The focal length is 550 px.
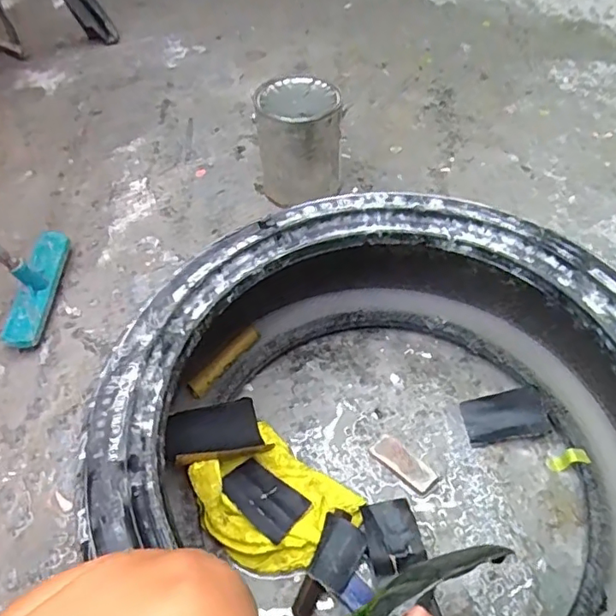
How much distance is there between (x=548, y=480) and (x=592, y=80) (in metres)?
1.090

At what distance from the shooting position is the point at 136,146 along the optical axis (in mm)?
1278

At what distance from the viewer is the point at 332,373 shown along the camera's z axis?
0.889 meters

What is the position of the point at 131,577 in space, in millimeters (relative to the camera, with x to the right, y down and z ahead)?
(-115, 174, 357)

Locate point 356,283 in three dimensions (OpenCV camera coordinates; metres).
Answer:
(0.081, -0.041, 0.918)

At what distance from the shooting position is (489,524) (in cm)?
72.7

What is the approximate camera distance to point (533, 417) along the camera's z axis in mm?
789

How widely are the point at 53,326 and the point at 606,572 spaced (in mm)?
899

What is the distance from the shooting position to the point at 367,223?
2.444 feet

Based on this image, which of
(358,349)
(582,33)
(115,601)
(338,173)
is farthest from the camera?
(582,33)

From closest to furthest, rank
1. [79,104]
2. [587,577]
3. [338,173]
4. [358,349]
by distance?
[587,577], [358,349], [338,173], [79,104]

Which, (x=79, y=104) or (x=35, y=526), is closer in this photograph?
(x=35, y=526)

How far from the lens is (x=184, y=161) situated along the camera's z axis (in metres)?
1.253

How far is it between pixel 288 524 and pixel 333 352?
11.42 inches

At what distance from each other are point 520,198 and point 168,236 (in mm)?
716

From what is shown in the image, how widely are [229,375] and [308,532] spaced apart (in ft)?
0.864

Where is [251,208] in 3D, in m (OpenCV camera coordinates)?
(-0.116, -0.207, 1.141)

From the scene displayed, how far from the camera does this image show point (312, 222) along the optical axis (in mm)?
736

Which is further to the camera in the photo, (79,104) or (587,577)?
(79,104)

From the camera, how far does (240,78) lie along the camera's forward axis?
4.832ft

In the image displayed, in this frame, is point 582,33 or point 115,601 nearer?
point 115,601

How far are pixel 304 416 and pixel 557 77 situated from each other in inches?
44.65

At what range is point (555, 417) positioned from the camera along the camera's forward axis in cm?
78.7
